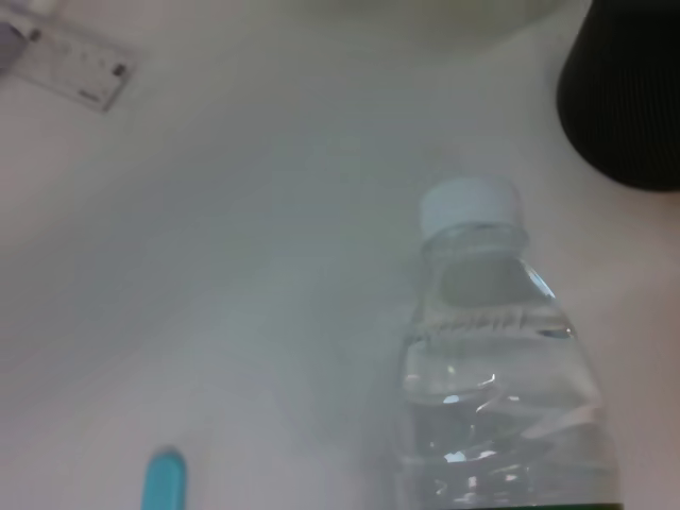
dist the spot at pixel (376, 72) to the spot at pixel (661, 142) (mm) = 118
depth reading for the spot at pixel (226, 286) (mm) = 262
nearer to lens (the spot at pixel (219, 117) / the spot at pixel (638, 72)) = spot at pixel (638, 72)
range to the spot at pixel (308, 464) (mm) = 241
farther from camera (the spot at pixel (376, 72) vs the spot at pixel (661, 142)) = spot at pixel (376, 72)
sensor-to-spot at pixel (202, 341) distance (mm) = 256
